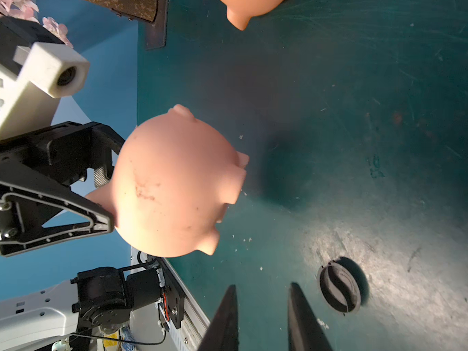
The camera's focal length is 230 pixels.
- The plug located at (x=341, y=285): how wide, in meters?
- 0.038 m
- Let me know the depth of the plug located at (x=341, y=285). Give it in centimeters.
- 17.6 cm or so.
